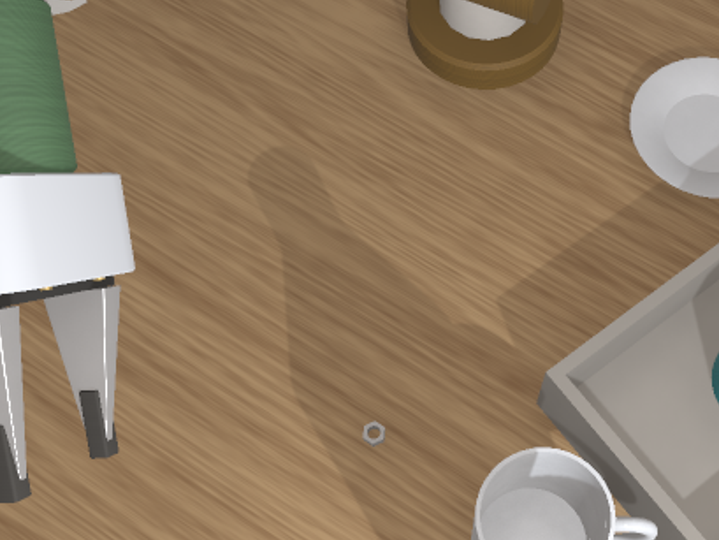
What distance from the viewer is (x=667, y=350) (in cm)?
73.2

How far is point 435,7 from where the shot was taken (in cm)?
85.4

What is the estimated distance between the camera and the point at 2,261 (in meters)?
0.366

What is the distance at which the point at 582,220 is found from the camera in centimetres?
79.1

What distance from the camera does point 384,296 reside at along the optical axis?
2.549 ft

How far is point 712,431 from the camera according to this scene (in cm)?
70.0

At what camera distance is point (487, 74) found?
83.1 centimetres

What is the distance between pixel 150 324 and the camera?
78.4cm
